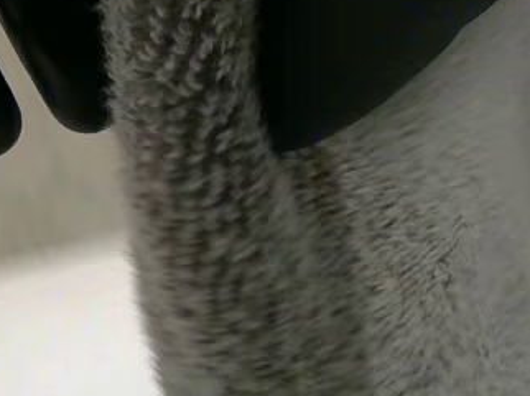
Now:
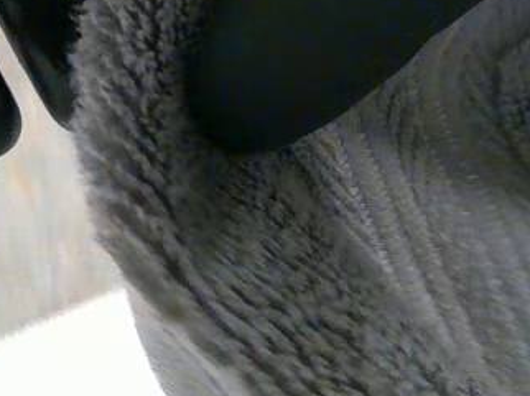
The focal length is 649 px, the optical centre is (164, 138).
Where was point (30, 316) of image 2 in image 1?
out of view
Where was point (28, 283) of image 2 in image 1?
out of view
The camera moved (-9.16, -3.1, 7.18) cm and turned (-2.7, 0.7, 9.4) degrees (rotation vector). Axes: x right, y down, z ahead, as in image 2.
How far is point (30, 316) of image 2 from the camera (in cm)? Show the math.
In image 1: out of view, so can't triangulate
Depth by eye ≈ 68.1 cm
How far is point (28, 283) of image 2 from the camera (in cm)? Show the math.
In image 1: out of view, so can't triangulate
Depth by eye ≈ 67.5 cm
